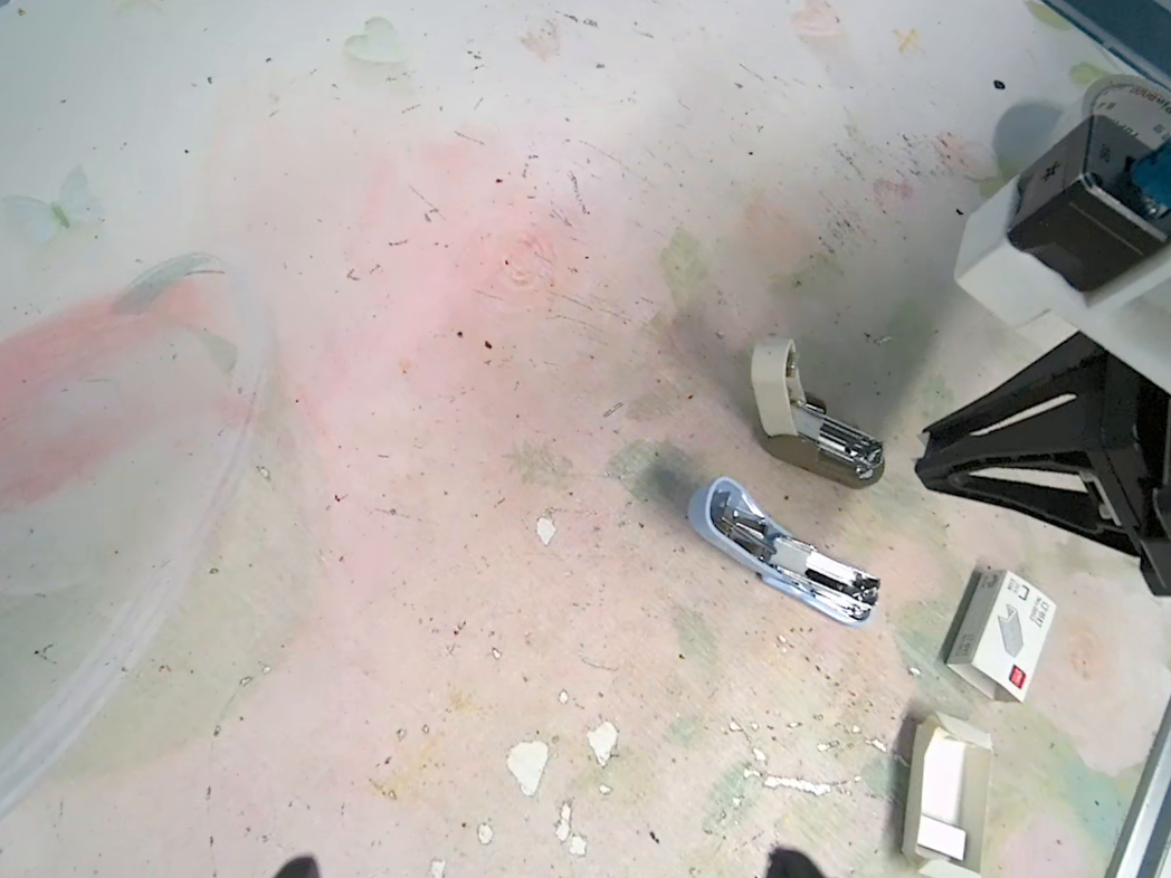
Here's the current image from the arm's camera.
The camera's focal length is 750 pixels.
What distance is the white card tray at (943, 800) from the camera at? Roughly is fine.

35 cm

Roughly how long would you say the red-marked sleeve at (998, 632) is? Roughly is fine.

6 cm

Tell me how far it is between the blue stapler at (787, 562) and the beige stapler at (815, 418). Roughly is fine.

7 cm

